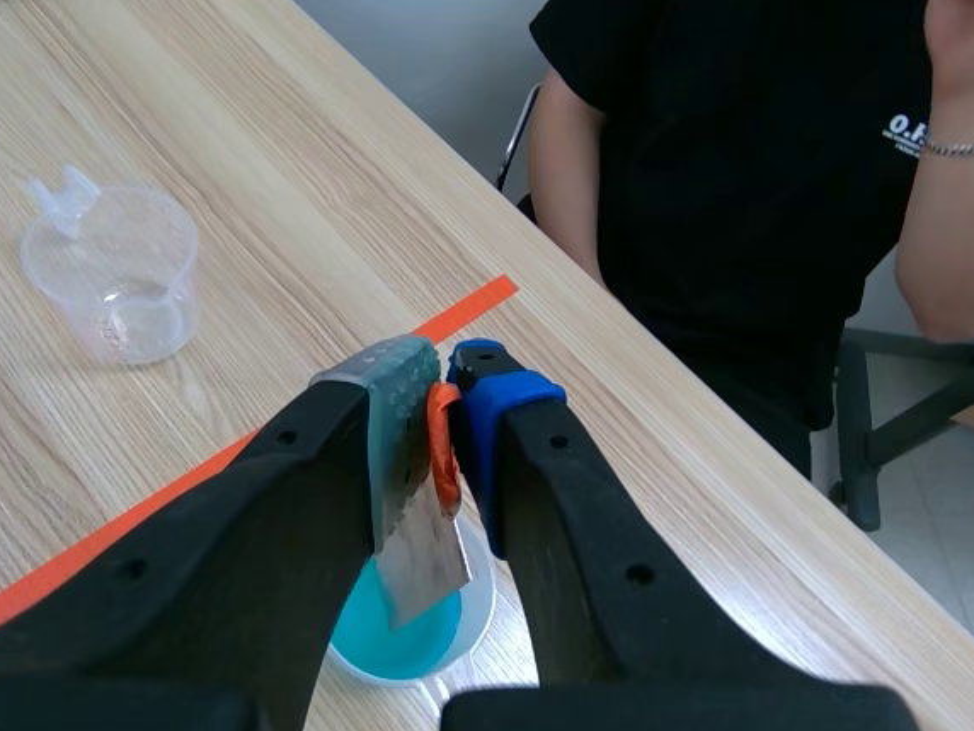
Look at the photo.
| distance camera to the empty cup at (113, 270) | 46.2 cm |
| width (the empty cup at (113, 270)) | 9.4 cm |
